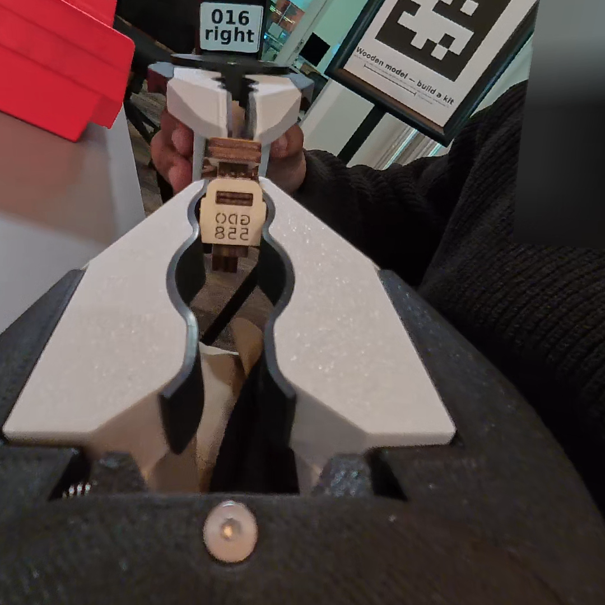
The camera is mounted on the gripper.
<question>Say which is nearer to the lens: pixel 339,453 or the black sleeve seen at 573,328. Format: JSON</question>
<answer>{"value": "pixel 339,453"}</answer>
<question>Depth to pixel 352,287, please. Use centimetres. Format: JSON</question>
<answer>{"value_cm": 9.3}</answer>
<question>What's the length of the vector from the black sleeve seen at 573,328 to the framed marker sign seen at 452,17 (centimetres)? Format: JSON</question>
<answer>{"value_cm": 67.6}</answer>
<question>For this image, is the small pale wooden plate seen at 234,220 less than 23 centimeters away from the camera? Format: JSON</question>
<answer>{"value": true}</answer>
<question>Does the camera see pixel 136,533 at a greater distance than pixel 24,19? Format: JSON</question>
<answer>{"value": false}</answer>
